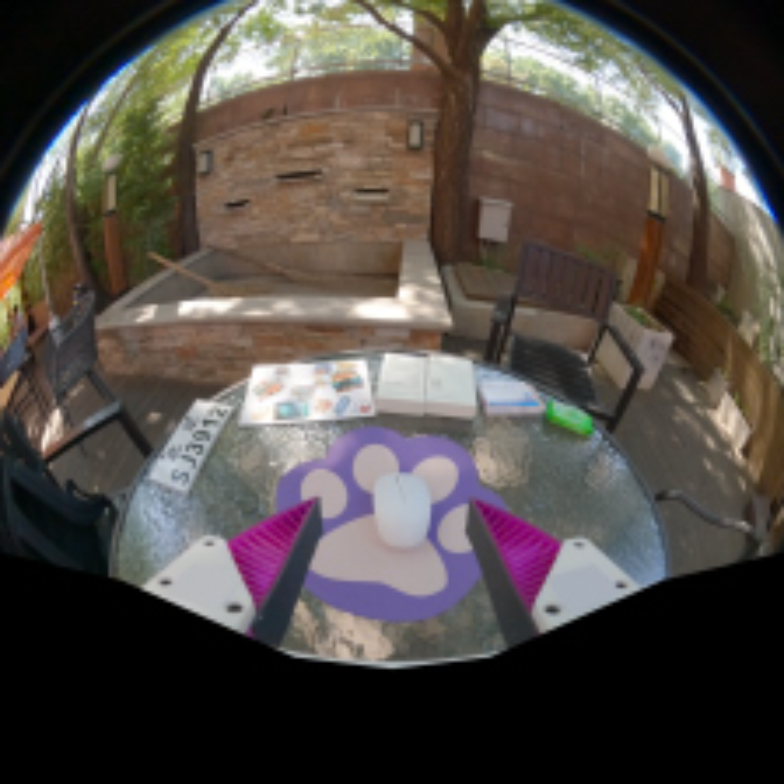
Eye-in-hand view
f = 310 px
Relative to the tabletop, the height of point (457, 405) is 2.2 cm.
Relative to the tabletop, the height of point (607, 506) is 0.0 cm.
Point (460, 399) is 2.5 cm above the tabletop.
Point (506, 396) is 1.8 cm above the tabletop.
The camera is 32.0 cm above the tabletop.
